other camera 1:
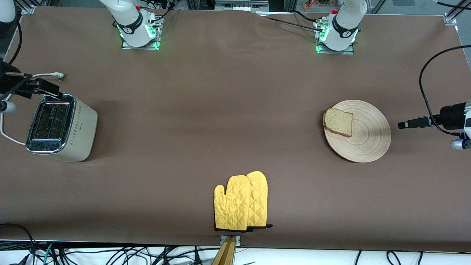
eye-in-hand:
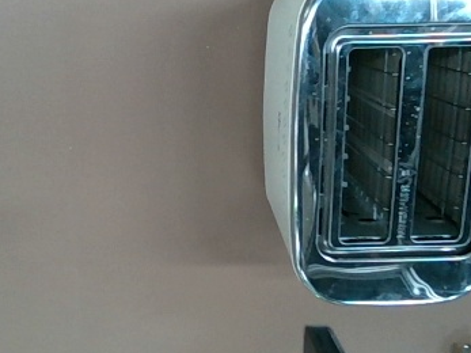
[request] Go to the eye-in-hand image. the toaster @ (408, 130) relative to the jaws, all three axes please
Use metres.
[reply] 0.16m to the right, then 0.05m up, then 0.20m forward
